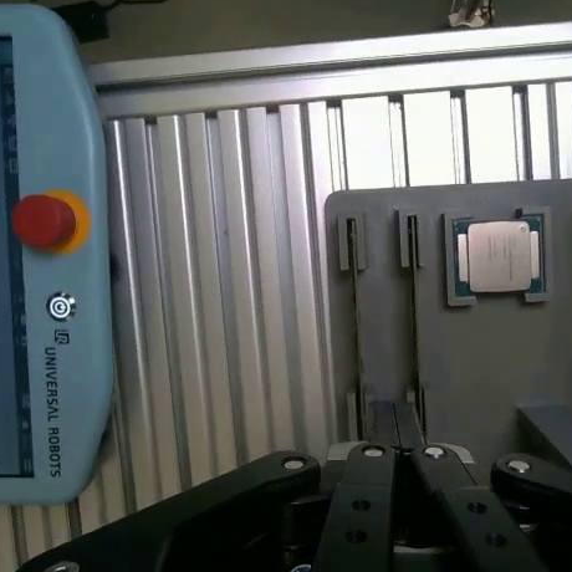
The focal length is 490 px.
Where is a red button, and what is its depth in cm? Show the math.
Pixel: (42, 218)
Edges: (43, 194), (43, 248)
Size in pixels = 248 - 194 = 54 px
True size ≈ 2.9 cm
Distance from the camera = focal length * true size / size in pixels = 490 * 2.9 / 54 = 26.3 cm
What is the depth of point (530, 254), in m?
0.294
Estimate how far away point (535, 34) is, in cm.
30.7
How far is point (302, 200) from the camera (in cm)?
31.7
